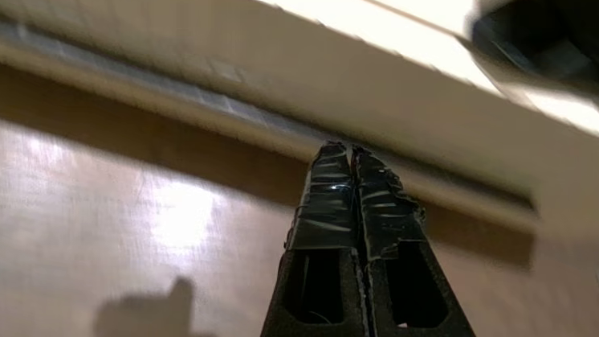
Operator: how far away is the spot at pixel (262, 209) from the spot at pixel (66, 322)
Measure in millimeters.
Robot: 267
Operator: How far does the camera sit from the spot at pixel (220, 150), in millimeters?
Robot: 658
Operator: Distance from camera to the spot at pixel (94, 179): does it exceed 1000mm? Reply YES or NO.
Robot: NO
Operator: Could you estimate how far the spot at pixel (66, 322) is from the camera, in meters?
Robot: 0.593
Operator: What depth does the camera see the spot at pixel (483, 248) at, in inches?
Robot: 28.9
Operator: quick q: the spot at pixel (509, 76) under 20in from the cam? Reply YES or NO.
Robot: YES
